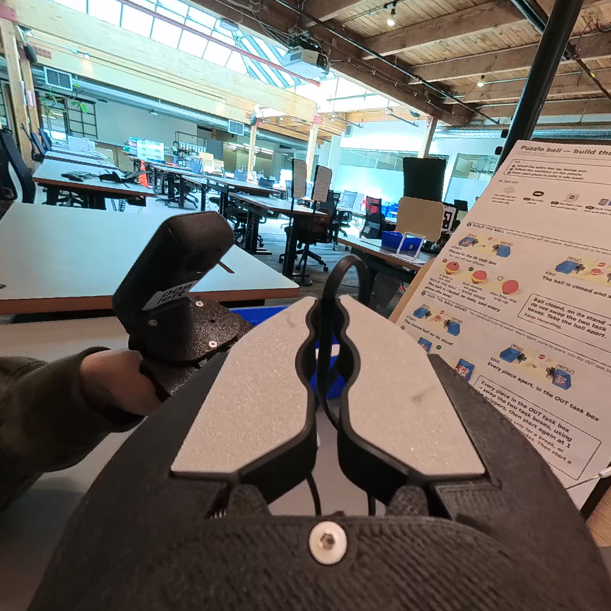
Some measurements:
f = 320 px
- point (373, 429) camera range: 0.07 metres
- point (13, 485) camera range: 0.27 metres
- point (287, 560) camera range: 0.05 metres
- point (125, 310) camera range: 0.23 metres
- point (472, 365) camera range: 0.39 metres
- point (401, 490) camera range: 0.06 metres
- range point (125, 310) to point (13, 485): 0.18 metres
